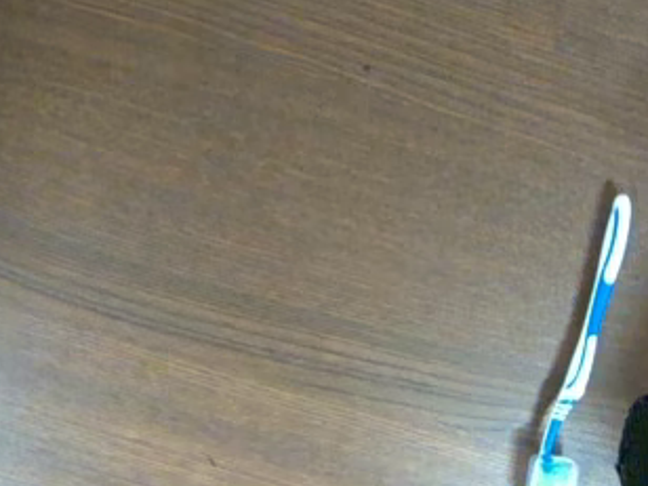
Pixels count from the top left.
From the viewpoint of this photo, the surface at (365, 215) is 385 mm away.
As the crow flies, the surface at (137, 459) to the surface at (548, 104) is 309 mm.
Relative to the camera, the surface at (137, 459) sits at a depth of 400 mm.
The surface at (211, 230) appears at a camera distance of 383 mm.
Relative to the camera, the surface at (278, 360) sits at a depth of 395 mm.
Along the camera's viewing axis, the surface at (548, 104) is 381 mm out.
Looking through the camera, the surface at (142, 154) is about 376 mm away.
